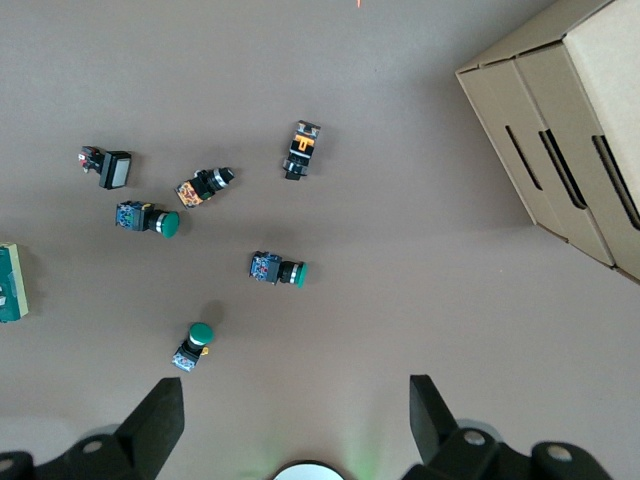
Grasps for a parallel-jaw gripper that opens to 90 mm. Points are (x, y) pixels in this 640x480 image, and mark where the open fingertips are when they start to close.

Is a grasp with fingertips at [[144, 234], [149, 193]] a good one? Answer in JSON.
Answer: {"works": true}

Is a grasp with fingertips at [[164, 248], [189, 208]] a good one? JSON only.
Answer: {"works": false, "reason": "slips"}

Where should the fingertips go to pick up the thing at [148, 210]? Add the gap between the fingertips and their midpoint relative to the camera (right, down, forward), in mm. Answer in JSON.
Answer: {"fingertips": [[150, 233], [152, 196]], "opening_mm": 57, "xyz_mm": [-246, -38, 554]}

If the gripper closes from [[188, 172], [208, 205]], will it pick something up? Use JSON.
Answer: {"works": true}

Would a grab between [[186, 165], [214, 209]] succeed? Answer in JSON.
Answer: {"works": true}

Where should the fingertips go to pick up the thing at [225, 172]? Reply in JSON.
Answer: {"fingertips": [[194, 165], [220, 199]]}

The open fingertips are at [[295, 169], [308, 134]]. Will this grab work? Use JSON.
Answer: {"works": false, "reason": "too_narrow"}

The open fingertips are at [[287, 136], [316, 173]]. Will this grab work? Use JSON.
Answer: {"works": true}

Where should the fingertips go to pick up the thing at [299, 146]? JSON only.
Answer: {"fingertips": [[284, 146], [319, 158]]}

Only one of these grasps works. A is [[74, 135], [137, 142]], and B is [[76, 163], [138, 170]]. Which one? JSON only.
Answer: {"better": "B", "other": "slips"}

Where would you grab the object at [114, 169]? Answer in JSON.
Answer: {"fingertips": [[89, 180], [132, 149]]}

